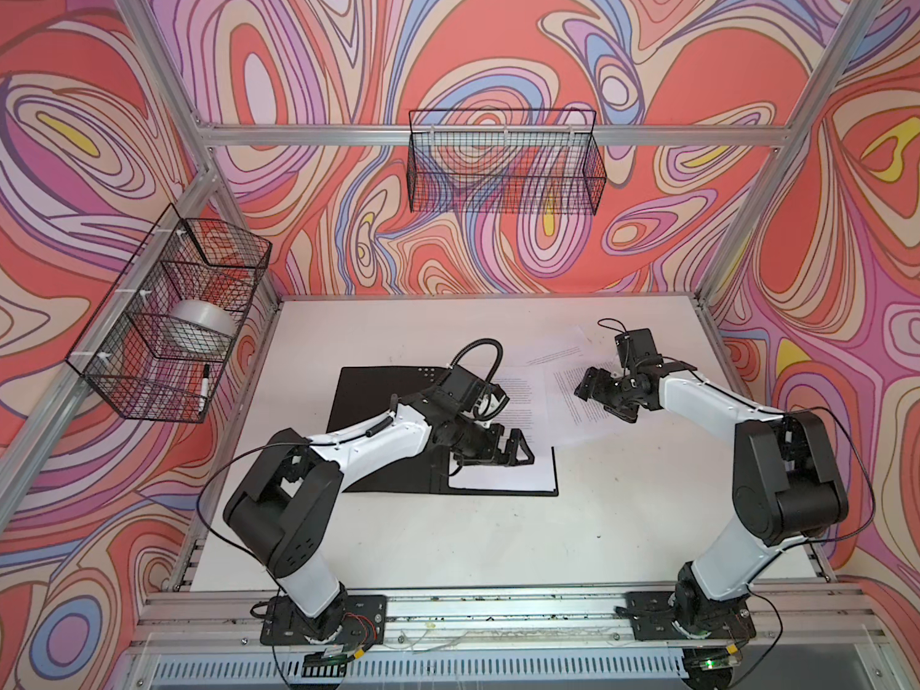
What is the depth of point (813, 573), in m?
0.809
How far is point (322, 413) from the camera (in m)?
1.001
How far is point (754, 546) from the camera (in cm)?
52.4
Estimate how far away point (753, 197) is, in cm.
103.6
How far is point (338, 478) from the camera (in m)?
0.462
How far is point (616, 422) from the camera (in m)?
0.995
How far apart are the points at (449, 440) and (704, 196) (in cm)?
85.2
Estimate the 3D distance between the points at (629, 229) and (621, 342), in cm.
44.5
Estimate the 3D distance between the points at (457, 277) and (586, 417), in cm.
51.0
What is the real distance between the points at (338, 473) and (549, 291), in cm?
92.5
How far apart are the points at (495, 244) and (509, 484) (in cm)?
59.7
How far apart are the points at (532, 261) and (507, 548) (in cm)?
70.9
